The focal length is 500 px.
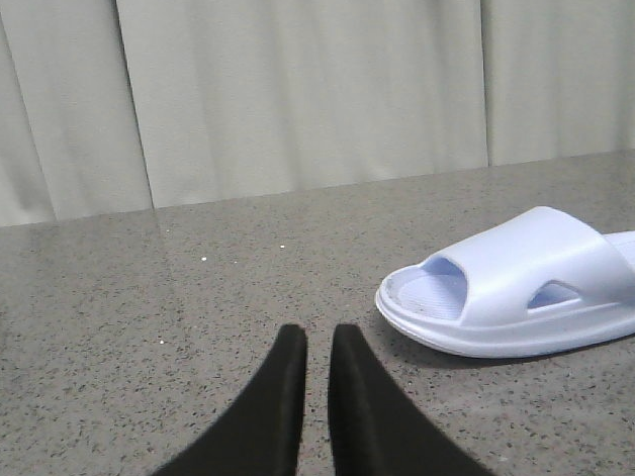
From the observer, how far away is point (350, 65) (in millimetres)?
587

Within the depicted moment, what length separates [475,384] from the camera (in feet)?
0.859

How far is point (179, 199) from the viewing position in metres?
0.626

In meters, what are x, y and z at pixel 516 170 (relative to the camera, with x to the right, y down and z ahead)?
(0.246, -0.084, 0.616)

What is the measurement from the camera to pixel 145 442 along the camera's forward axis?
0.822ft

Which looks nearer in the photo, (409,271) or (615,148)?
(409,271)

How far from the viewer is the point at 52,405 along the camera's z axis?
11.23 inches

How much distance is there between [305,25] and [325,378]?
0.439 meters

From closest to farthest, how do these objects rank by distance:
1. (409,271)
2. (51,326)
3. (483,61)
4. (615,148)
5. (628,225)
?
(409,271)
(51,326)
(628,225)
(483,61)
(615,148)

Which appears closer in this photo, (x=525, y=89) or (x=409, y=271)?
(x=409, y=271)

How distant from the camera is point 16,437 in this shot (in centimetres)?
26.4

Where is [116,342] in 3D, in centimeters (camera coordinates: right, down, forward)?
(-13.5, 7.0, 34.1)

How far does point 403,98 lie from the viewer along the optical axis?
612 millimetres

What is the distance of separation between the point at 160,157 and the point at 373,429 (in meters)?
0.573

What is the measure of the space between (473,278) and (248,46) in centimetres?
42.2

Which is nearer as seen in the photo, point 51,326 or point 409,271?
point 409,271

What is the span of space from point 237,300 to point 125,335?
7.9 centimetres

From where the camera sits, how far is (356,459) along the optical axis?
0.073m

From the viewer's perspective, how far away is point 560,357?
0.275 meters

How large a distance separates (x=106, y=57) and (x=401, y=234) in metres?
0.379

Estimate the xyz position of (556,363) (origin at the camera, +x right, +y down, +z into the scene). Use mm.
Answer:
(128, 67, 271)

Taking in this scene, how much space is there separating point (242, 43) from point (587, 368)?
48.1 centimetres

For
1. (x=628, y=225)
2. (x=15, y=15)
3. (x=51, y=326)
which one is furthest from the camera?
(x=15, y=15)
